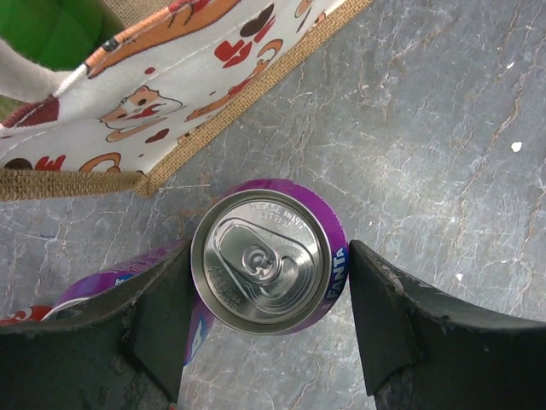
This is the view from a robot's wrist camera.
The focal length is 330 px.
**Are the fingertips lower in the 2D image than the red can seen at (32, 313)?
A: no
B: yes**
A

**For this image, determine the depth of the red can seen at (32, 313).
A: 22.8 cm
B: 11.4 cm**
A

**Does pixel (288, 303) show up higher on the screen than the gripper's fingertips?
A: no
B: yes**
A

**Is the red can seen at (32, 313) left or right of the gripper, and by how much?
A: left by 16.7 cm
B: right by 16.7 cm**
A

